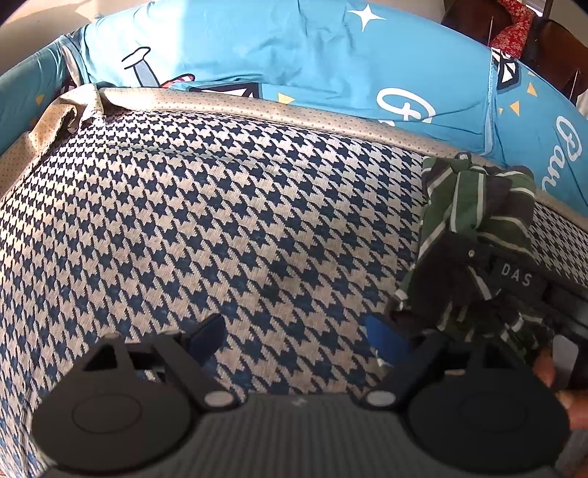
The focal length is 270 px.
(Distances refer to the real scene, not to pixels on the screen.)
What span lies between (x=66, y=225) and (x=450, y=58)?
478mm

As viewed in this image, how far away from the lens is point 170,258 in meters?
0.201

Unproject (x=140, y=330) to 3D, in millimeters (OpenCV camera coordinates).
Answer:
(-114, 55, 168)

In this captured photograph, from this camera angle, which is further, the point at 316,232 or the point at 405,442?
the point at 316,232

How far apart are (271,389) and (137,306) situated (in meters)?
0.115

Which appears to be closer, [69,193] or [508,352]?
[508,352]

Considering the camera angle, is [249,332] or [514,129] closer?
[249,332]

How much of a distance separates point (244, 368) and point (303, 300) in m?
0.064

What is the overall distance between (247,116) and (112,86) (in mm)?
276

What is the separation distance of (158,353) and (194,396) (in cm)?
2.4

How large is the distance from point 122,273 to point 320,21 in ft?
1.142

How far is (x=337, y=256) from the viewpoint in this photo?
216 millimetres

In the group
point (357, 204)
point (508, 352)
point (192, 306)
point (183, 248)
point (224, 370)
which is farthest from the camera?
point (357, 204)

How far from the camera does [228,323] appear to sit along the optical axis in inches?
7.09

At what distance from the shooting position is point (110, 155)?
0.806ft

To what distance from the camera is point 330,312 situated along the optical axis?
192mm

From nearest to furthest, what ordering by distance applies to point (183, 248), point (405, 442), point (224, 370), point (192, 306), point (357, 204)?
point (405, 442) < point (224, 370) < point (192, 306) < point (183, 248) < point (357, 204)

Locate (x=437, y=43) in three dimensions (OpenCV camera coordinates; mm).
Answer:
(172, -263, 234)

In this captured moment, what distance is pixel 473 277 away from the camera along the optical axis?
0.643ft

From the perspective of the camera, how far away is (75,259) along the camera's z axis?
184 millimetres

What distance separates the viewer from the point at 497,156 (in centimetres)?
29.7

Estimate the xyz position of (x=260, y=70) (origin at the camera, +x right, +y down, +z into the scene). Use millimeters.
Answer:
(-50, -233, 291)

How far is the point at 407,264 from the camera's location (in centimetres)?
21.8
